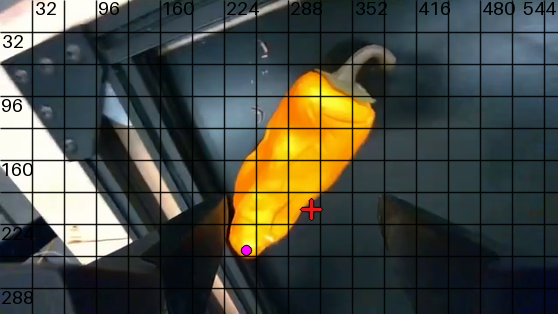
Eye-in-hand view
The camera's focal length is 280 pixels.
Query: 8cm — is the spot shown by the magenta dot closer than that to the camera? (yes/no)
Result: No.
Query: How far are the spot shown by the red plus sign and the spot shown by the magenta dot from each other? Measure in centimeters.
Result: 4.3cm.
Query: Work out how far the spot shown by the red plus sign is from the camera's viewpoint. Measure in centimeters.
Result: 16.3cm.
